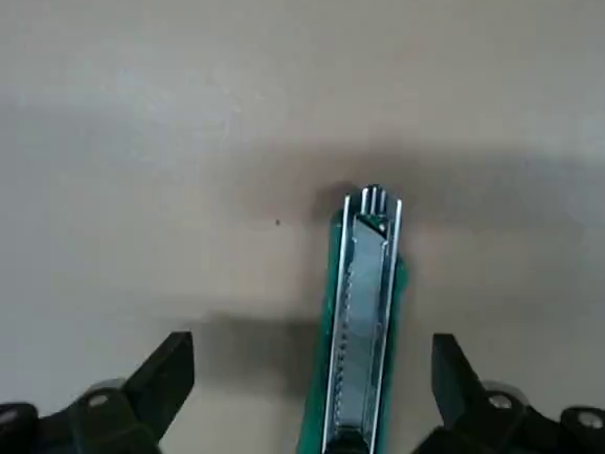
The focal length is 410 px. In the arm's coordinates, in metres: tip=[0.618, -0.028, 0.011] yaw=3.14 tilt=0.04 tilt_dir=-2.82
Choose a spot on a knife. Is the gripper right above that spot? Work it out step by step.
Knife: pixel (361, 330)
Going straight down, the gripper lands at: (315, 340)
Gap right in the image ≈ 0.017 m
Gap up in the image ≈ 0.006 m
Image right, in the arm's axes = (cos(yaw), sin(yaw)) = (cos(3.14), sin(3.14)) = (-1.000, 0.002)
Image up, in the arm's axes = (-sin(yaw), cos(yaw)) = (-0.002, -1.000)
Move = gap right × image right + gap up × image up = 0.017 × (-1.000, 0.002) + 0.006 × (-0.002, -1.000) = (-0.017, -0.006) m
Goal = tip + move = (0.618, -0.028) + (-0.017, -0.006) = (0.601, -0.034) m
Distance to move = √((-0.017)² + (-0.006)²) = 0.018 m
Lined up (within 0.02 m)? 0.018 < 0.02, so yes
